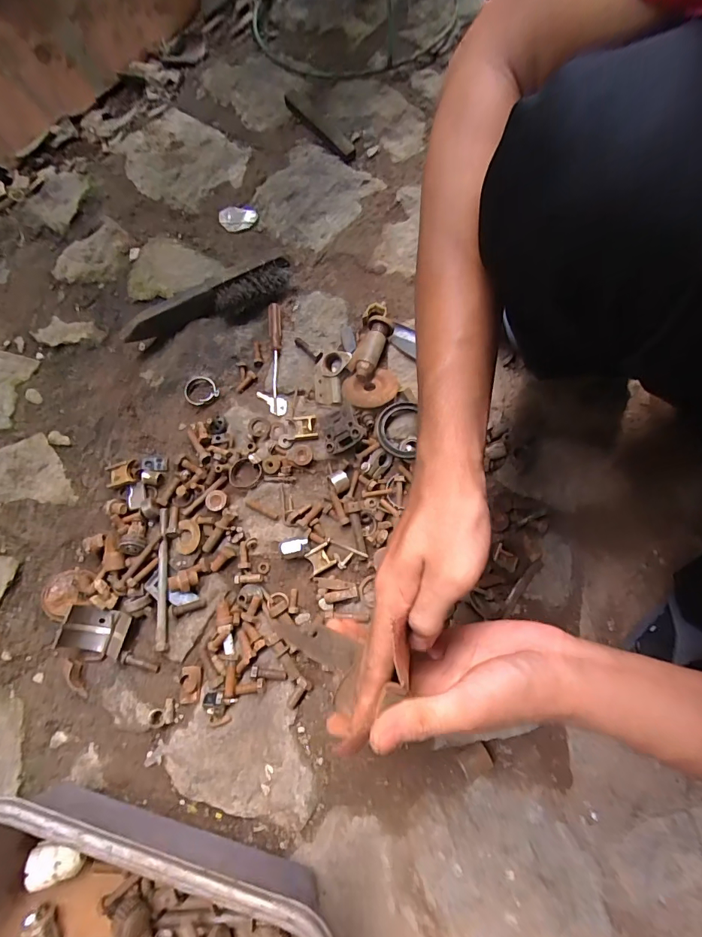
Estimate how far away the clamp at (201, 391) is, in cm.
54.7
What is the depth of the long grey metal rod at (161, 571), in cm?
48.3
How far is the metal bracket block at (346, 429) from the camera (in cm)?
52.3
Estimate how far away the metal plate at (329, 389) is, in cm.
54.3
